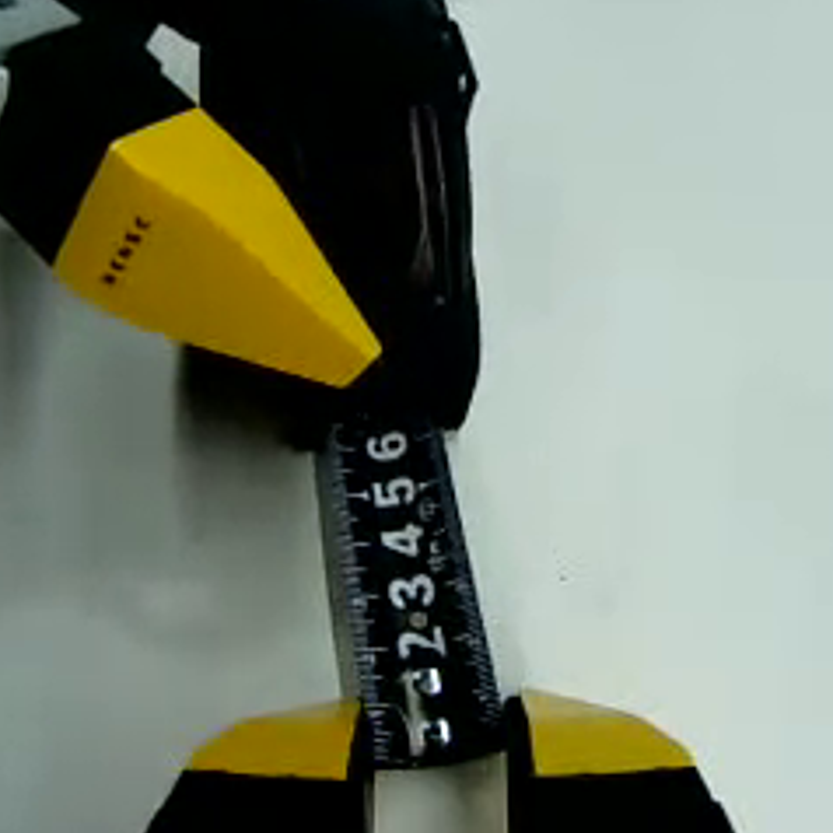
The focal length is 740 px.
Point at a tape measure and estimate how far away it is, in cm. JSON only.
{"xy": [400, 575], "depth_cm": 12.3}
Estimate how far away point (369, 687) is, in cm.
11.1
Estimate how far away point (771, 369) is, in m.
0.160
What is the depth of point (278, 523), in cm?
14.7
